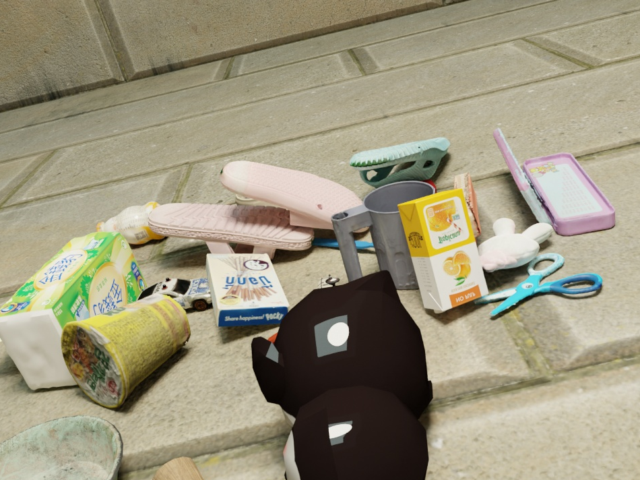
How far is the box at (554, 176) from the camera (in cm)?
82.7
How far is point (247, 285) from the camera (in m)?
0.744
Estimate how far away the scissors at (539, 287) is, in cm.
65.3
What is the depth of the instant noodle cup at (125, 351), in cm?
66.5
